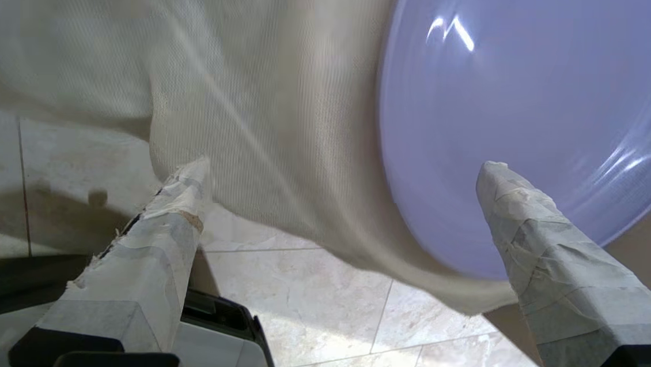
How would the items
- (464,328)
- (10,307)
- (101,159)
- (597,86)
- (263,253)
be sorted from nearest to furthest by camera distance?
(597,86) < (10,307) < (101,159) < (263,253) < (464,328)

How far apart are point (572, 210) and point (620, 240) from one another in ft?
0.246

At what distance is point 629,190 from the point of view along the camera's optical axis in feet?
0.622

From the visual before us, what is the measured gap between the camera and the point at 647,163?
0.186 meters

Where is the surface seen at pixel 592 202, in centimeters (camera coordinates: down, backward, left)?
(1.0, -19.1, -13.5)

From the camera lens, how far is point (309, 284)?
0.808 meters

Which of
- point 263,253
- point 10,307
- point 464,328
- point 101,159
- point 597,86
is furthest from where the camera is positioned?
point 464,328

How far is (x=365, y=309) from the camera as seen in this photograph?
911mm

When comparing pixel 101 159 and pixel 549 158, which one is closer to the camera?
pixel 549 158

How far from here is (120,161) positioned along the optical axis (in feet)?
1.857

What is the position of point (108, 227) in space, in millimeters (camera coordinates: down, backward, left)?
(71, -595, 354)

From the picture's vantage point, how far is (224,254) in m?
0.701

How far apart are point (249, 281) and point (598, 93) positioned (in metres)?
0.677

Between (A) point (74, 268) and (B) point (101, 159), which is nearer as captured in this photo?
(A) point (74, 268)

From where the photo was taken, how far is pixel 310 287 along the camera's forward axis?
812 millimetres

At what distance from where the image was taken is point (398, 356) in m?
1.035

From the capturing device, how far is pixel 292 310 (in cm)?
82.0

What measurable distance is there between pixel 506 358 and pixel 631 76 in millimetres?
1338

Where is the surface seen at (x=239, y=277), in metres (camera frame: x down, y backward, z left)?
(0.186, -0.733, 0.170)

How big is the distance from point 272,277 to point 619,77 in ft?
2.229

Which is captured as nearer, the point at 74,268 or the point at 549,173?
the point at 549,173

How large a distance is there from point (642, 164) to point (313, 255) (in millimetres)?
639

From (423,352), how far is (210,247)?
73.0 cm
